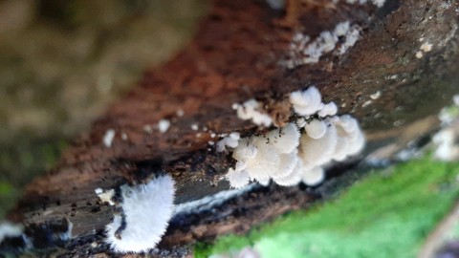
Operator: Next: overall length of the fungal cap seen at (142, 215).
Robot: Looks like 0.014 meters.
Operator: The hairy white fungus seen at (295, 147), length end to end?
Robot: Roughly 0.025 meters.
